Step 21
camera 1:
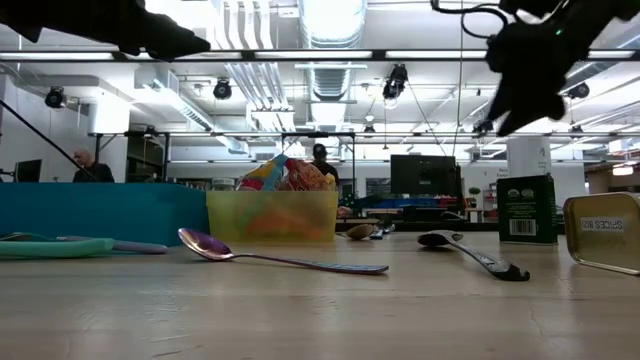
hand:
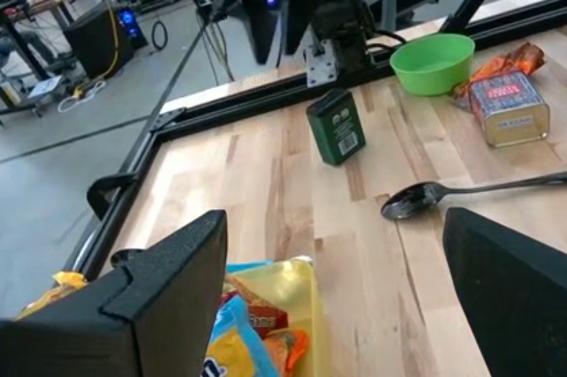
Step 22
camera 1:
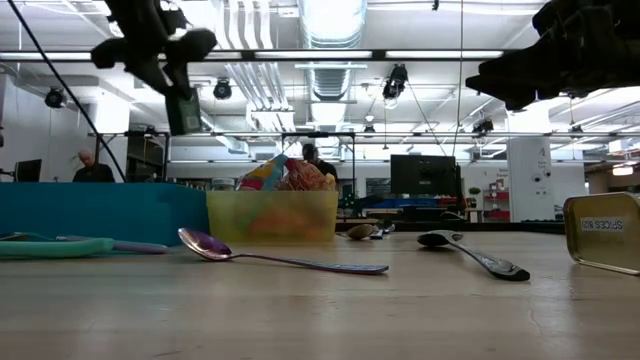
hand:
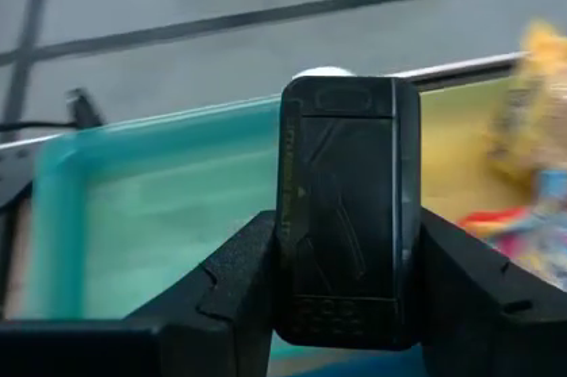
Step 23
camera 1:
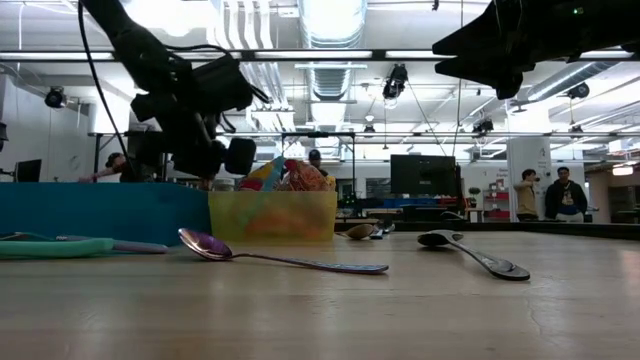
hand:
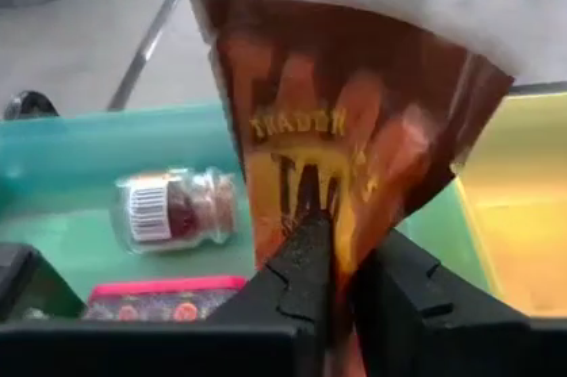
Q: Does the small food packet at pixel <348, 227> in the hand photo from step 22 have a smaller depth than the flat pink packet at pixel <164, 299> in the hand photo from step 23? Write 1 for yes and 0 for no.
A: 1
